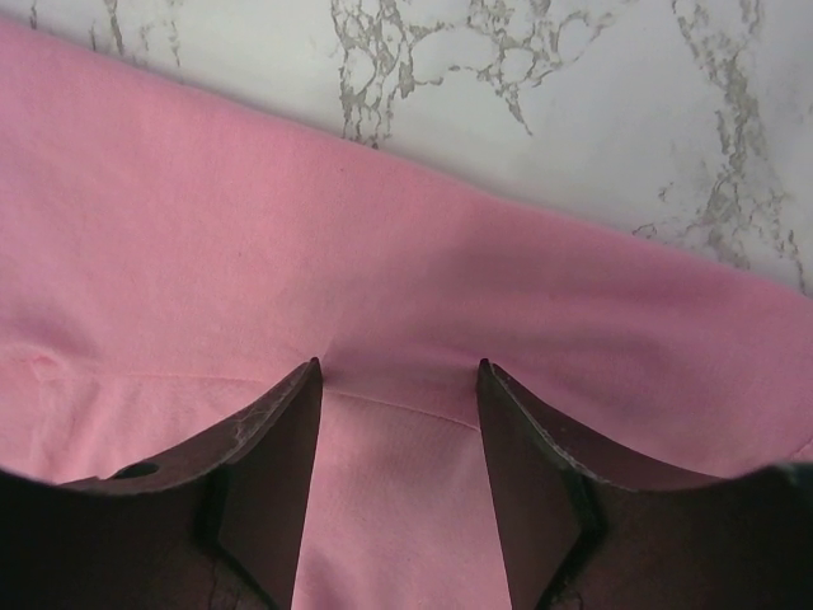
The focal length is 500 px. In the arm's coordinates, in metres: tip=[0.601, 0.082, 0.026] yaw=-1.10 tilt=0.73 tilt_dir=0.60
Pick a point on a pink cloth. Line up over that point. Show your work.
Pink cloth: pixel (198, 244)
Where the gripper would land: (399, 372)
Offset right in the picture ≈ -0.064 m
Offset up in the picture ≈ 0.039 m
Picture right, in the arm's axes = (cos(yaw), sin(yaw)) = (cos(-1.10), sin(-1.10)) = (0.454, -0.891)
Picture up, in the arm's axes = (-sin(yaw), cos(yaw)) = (0.891, 0.454)
Move = offset right × picture right + offset up × picture up = -0.064 × (0.454, -0.891) + 0.039 × (0.891, 0.454) = (0.006, 0.075) m
New position = tip + move = (0.601, 0.082) + (0.006, 0.075) = (0.607, 0.157) m
Length of the move = √(0.006² + 0.075²) = 0.075 m
Already lined up (within 0.02 m)? 0.075 ≥ 0.02, so no
